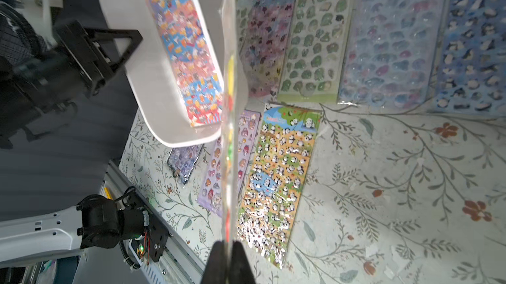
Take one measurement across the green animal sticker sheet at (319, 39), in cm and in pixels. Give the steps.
Physical size ≈ 9.7 cm
Edges: (289, 34), (345, 45)
Apparent size = √((345 − 289)² + (45 − 34)²) = 57 px
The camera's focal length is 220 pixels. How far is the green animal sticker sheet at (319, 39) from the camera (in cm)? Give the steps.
Distance = focal length × physical size / apparent size = 220 × 9.7 / 57 = 37.4 cm
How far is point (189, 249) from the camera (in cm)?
44.8
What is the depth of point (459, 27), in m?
0.246
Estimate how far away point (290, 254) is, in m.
0.316
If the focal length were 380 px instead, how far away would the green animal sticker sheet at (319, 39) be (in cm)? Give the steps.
Distance = focal length × physical size / apparent size = 380 × 9.7 / 57 = 64.7 cm
